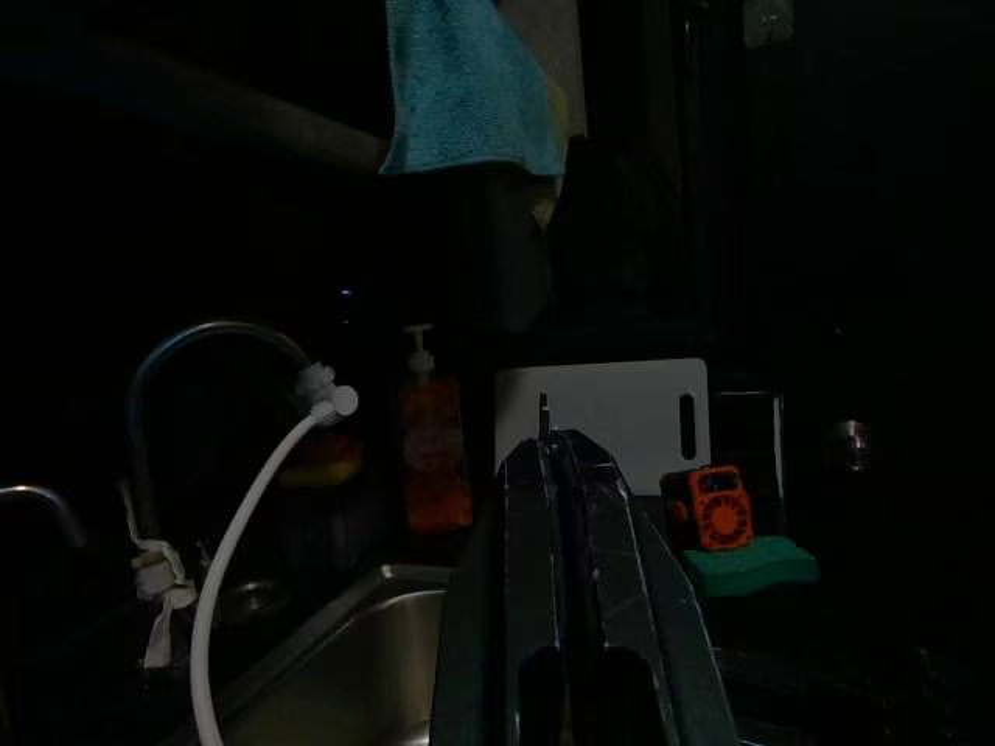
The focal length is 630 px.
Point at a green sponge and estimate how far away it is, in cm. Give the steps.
Position in the image: (771, 560)
Endpoints: (748, 547), (756, 591)
Apparent span = √((756 − 748)² + (591 − 547)²) = 45 px
Actual span ≈ 4.4 cm
Distance = focal length × actual span ÷ apparent span = 630 × 4.4 ÷ 45 = 61.6 cm
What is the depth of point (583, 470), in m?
0.090
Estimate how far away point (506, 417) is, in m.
0.946
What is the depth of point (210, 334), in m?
0.530
